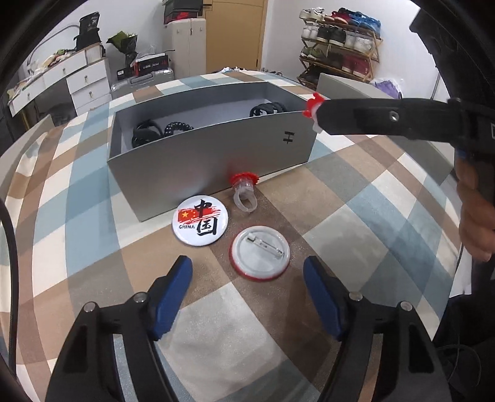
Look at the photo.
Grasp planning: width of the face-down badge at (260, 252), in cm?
About 4.2 cm across.
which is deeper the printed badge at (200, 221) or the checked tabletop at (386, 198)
The checked tabletop lies farther out.
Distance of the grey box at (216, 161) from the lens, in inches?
Depth: 5.4 in.
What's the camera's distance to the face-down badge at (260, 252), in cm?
Its depth is about 12.8 cm.
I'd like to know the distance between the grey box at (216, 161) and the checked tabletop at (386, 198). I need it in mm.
They're about 192 mm apart.
